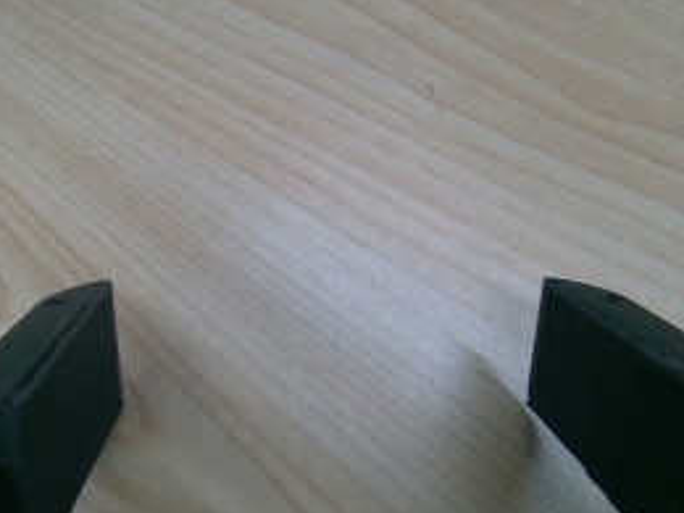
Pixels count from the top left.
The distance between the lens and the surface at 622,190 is 13.8 centimetres.
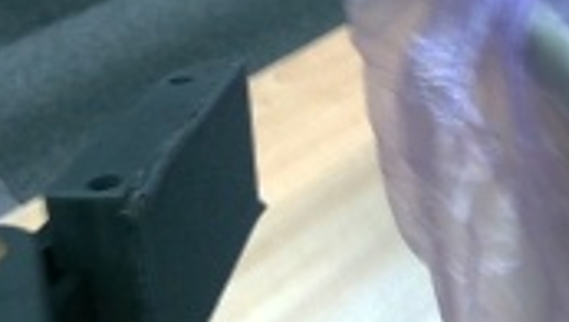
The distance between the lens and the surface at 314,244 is 34.4 centimetres.
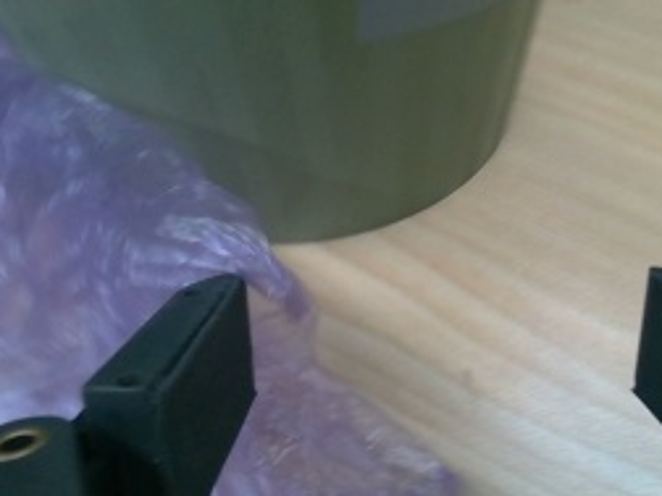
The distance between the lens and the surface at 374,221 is 17.8 centimetres.
